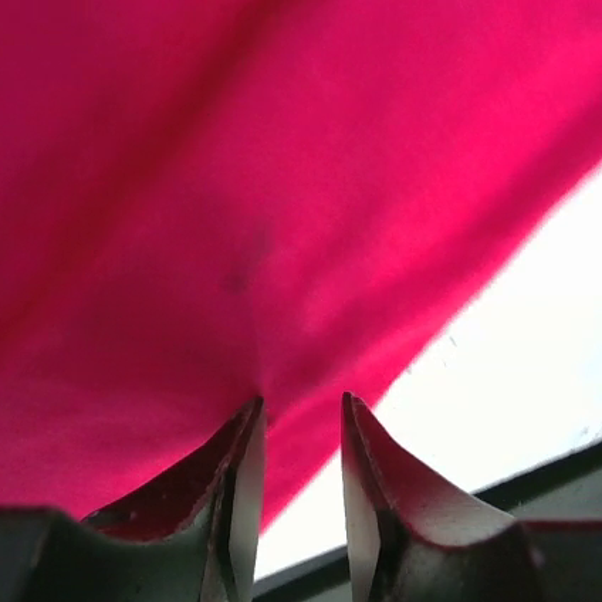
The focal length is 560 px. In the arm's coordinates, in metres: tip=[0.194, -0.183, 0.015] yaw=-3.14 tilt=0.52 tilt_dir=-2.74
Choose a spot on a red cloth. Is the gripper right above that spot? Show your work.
Red cloth: pixel (135, 216)
Going straight down, the gripper lands at: (288, 398)
Error right in the picture ≈ -0.031 m
Error up in the picture ≈ 0.063 m
Picture right, in the arm's axes = (cos(yaw), sin(yaw)) = (cos(-3.14), sin(-3.14)) = (-1.000, -0.002)
Picture up, in the arm's axes = (-sin(yaw), cos(yaw)) = (0.002, -1.000)
Move = error right × picture right + error up × picture up = -0.031 × (-1.000, -0.002) + 0.063 × (0.002, -1.000) = (0.031, -0.063) m
Target = tip + move = (0.194, -0.183) + (0.031, -0.063) = (0.225, -0.246) m
Length of the move = √(0.031² + (-0.063)²) = 0.070 m
Lined up (within 0.02 m)? 0.070 ≥ 0.02, so no
